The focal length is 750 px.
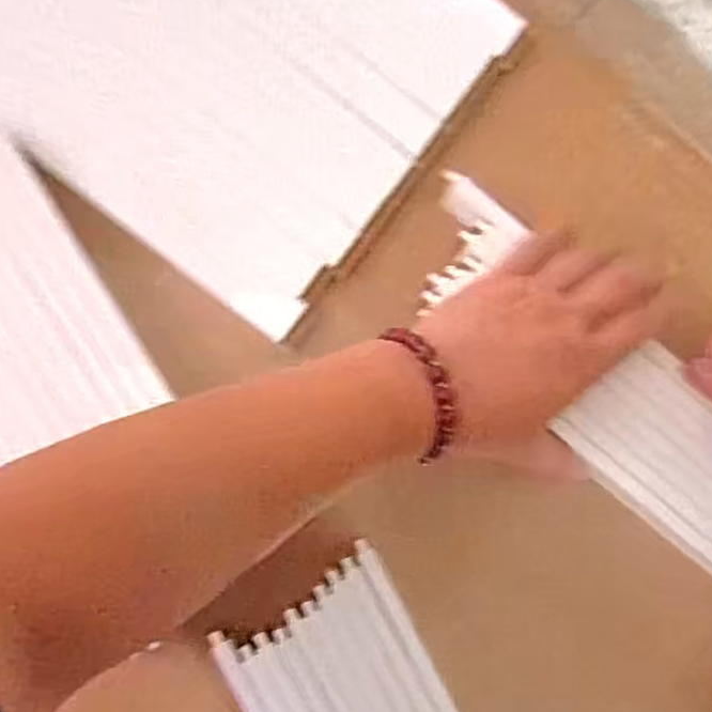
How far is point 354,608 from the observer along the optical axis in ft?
1.183

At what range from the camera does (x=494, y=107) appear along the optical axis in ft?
1.433

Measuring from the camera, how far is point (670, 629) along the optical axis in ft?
1.324

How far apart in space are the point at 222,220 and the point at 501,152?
0.158 m

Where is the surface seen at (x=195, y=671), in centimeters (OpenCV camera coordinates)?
(-8.3, 16.4, 36.4)

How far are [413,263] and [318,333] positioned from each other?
67 mm

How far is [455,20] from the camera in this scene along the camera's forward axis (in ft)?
1.428

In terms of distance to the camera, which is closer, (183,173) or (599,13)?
(183,173)

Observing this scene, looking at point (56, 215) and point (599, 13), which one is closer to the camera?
point (56, 215)

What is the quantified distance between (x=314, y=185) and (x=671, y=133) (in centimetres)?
20.7

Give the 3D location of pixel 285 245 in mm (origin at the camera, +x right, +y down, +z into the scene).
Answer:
(-36, -53, 407)

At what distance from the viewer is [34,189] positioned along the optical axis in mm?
386

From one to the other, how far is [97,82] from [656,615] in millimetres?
414

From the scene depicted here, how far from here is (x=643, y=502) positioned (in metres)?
0.392

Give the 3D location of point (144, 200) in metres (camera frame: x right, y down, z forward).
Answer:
(-0.107, -0.074, 0.400)

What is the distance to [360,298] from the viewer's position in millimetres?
415

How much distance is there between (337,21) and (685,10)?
206 mm

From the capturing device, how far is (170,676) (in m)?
0.361

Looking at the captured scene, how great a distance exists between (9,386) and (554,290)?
26.4 centimetres

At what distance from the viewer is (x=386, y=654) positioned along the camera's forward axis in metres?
0.358

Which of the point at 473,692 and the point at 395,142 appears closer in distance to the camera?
the point at 473,692
